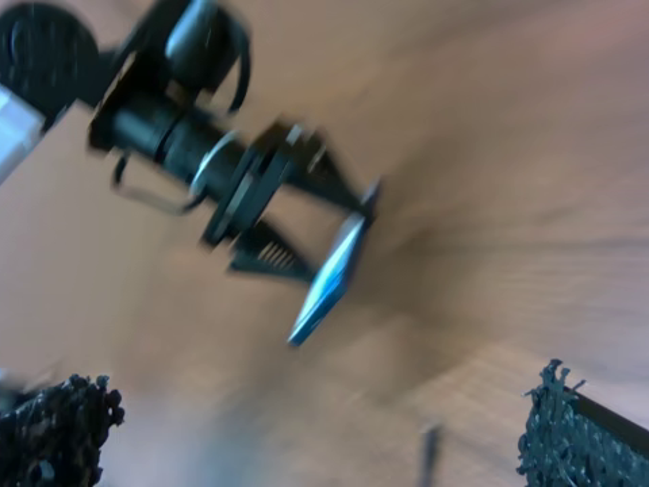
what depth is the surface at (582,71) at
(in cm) 39.5 cm.
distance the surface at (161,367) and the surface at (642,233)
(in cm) The distance is about 71.1 cm.
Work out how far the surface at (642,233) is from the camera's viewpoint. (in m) Depth: 0.303 m.
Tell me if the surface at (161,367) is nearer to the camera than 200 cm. Yep.
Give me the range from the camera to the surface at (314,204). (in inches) Roughly 24.5 in from the viewpoint.
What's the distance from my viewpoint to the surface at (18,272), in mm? Around 795 mm.
